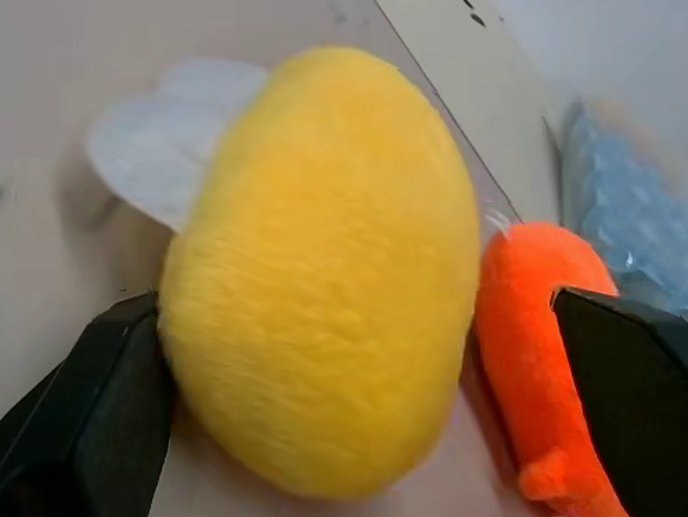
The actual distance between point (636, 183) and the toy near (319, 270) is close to 0.37 metres.
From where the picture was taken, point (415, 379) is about 0.09 metres away.
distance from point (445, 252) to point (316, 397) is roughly 0.04 metres
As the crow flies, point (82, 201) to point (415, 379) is 0.07 metres.
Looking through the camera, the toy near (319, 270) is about 0.08 metres away.
